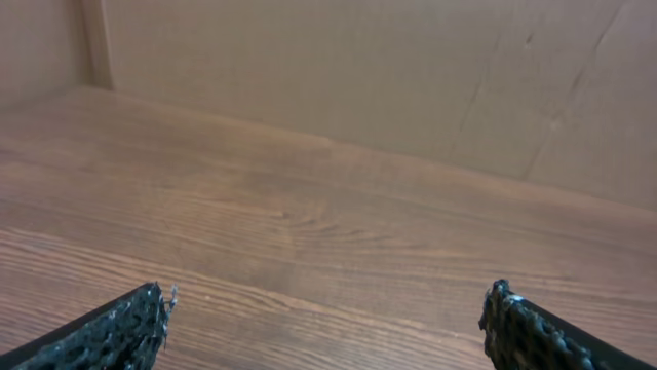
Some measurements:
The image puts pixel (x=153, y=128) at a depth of 554 mm.
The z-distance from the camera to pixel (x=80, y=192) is 394 mm.
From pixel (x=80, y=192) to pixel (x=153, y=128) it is 191 mm.
